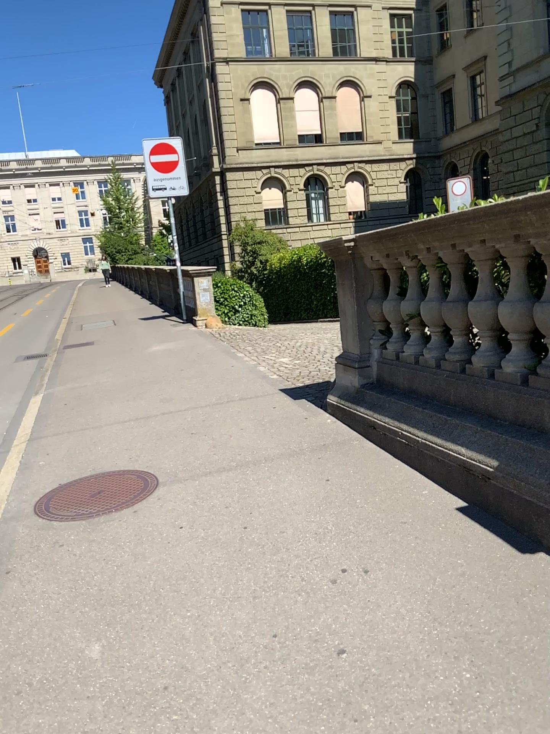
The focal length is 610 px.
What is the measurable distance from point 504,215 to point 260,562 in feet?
6.24

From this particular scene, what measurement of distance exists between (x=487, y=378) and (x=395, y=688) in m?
1.78

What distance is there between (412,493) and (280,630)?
1264 mm

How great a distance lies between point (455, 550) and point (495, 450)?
1.80 ft

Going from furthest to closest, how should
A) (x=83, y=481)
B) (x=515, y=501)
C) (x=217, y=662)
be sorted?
(x=83, y=481) → (x=515, y=501) → (x=217, y=662)

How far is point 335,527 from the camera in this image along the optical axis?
2965 mm

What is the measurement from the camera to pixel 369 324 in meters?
4.47

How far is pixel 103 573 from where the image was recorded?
9.14ft

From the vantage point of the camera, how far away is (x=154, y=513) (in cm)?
338

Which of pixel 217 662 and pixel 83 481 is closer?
pixel 217 662

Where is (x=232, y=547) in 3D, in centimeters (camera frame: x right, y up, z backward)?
(-21, -87, -289)

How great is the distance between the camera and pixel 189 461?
4.10m

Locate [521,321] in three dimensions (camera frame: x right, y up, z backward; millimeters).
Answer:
(1170, 208, -2908)

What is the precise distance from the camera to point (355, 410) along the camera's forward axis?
428cm

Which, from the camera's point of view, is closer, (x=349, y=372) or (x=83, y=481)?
(x=83, y=481)

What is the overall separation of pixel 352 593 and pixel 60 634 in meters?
1.15

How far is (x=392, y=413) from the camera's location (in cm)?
387

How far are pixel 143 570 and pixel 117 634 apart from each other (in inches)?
18.2

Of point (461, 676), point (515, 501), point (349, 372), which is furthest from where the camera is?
point (349, 372)

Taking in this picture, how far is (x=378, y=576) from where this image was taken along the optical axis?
8.22ft

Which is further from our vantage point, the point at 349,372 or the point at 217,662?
the point at 349,372

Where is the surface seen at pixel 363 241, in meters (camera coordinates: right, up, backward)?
(0.60, 0.85, -4.20)

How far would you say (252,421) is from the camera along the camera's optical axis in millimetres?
4758
